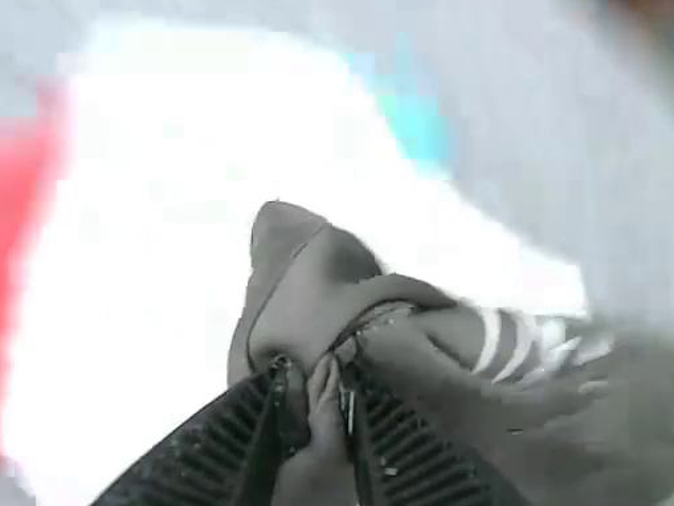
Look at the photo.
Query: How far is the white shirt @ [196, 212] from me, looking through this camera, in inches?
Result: around 11.9 in
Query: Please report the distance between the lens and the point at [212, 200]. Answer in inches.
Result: around 12.0 in
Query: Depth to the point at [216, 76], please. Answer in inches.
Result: around 12.9 in
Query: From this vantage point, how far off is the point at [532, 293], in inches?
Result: around 12.9 in
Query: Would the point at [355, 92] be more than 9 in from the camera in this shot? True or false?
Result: true
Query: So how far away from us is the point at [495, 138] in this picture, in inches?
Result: around 13.7 in
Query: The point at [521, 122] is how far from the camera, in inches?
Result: around 13.9 in
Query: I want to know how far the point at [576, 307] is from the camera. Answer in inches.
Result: around 13.2 in
